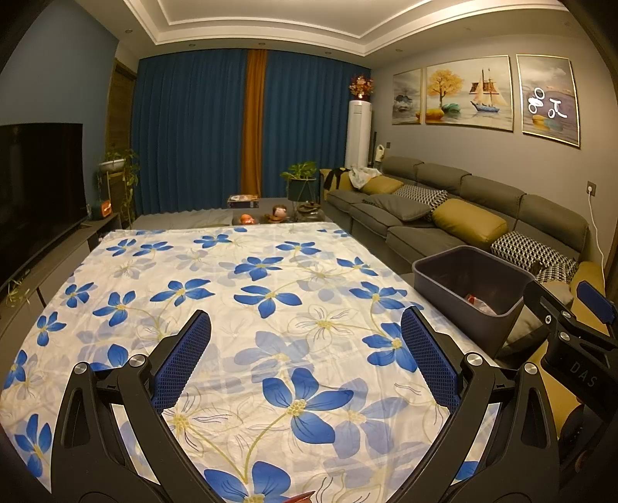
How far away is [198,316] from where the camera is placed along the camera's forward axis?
0.096 metres

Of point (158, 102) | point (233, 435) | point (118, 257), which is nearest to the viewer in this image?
point (233, 435)

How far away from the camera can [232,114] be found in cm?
270.5

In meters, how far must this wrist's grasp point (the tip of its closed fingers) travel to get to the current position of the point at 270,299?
0.262

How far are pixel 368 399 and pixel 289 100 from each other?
3.467m

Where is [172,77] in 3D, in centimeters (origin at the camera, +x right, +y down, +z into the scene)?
(-181.5, -227.4, 218.4)

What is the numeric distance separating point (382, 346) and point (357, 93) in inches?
141.17

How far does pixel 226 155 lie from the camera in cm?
290.6

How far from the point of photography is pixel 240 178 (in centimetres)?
309.6

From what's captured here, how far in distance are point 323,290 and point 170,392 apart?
0.363m

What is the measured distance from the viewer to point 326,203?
9.171 ft

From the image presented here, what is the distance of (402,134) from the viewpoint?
2655 millimetres

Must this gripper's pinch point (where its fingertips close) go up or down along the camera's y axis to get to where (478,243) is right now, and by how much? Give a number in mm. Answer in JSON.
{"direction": "up", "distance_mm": 53}

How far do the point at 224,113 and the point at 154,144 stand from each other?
1050 millimetres

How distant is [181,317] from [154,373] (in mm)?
296

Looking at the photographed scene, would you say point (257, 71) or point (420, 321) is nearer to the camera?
point (420, 321)

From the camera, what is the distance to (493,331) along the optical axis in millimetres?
257

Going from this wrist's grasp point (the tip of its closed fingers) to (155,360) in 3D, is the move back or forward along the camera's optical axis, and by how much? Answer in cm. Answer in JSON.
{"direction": "back", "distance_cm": 6.6}

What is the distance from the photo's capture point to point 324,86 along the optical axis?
2.905 metres

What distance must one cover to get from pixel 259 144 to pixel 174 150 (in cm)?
119.8

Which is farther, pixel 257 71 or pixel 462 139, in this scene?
pixel 257 71

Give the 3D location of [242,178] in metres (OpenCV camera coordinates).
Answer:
(-0.885, -0.933, 3.104)

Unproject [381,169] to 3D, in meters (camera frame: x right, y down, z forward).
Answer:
(0.992, -1.017, 2.898)

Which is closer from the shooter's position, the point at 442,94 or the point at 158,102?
the point at 442,94

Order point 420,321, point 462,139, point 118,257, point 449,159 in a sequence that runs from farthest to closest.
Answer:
1. point 449,159
2. point 462,139
3. point 118,257
4. point 420,321

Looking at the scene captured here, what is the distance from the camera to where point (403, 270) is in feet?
5.039

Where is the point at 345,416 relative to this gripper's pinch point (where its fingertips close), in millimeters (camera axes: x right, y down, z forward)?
(41, 141, 63)
